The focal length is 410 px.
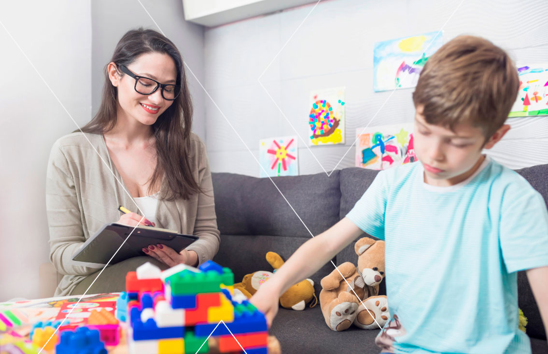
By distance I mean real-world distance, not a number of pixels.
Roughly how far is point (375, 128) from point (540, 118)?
1.55 feet

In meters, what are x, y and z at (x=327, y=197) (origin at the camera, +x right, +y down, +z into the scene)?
(0.16, 0.06, 1.21)

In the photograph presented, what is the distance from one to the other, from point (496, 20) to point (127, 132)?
1.13m

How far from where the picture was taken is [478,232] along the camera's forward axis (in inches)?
22.9

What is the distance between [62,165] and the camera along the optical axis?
1.00m

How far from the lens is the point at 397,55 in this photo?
137 cm

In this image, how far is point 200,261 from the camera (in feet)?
3.54

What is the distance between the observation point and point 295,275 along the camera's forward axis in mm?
586

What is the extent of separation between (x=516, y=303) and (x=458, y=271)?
0.09 metres

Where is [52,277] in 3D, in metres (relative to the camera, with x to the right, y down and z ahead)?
(-0.57, 0.26, 1.05)

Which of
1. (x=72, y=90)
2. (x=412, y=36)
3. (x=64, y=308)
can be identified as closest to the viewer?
(x=64, y=308)

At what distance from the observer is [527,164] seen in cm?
118

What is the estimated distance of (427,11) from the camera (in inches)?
52.4

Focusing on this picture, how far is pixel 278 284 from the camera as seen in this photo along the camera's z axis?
56 centimetres

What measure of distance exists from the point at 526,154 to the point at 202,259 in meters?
0.97

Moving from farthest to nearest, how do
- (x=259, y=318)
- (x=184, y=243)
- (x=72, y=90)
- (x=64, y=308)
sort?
(x=72, y=90), (x=184, y=243), (x=64, y=308), (x=259, y=318)

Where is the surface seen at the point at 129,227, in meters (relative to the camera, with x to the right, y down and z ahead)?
(-0.28, 0.10, 0.79)

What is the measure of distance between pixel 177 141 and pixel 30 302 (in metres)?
0.57

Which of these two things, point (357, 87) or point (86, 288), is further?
point (357, 87)

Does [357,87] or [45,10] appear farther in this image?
[357,87]

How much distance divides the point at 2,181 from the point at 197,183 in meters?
0.47

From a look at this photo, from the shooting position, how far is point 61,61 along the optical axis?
109 cm

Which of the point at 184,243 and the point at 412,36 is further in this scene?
the point at 412,36
